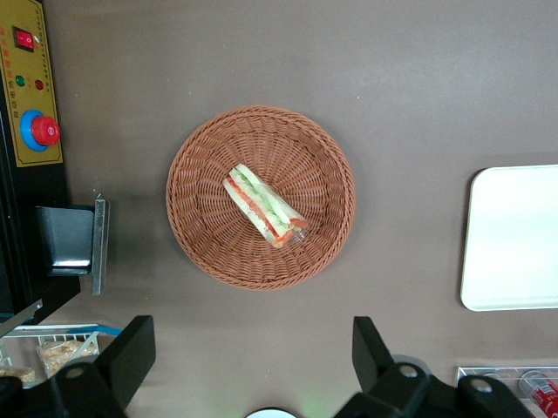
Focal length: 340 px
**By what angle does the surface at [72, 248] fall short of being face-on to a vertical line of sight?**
24°

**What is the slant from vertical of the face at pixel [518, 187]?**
89°

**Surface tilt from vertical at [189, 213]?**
33°

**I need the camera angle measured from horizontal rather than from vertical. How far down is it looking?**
76°

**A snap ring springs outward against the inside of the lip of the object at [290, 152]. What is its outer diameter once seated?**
0.273 metres

